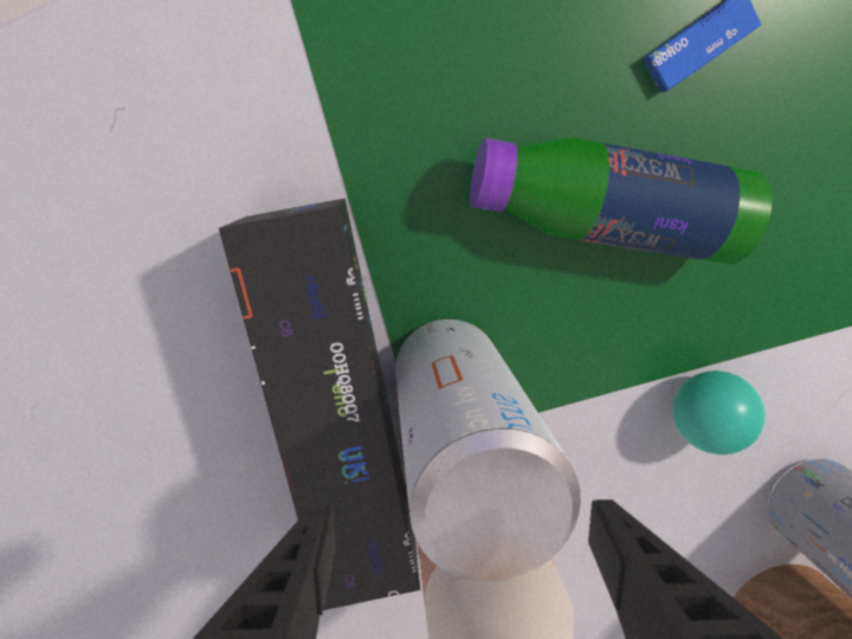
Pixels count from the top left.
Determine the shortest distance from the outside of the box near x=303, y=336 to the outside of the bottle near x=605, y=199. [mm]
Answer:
56 millimetres
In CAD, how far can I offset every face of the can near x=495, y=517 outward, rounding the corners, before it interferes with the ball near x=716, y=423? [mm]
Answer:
92 millimetres
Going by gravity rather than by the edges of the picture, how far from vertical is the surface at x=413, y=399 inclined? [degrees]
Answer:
0°
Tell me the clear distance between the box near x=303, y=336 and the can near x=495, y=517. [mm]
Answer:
7 millimetres
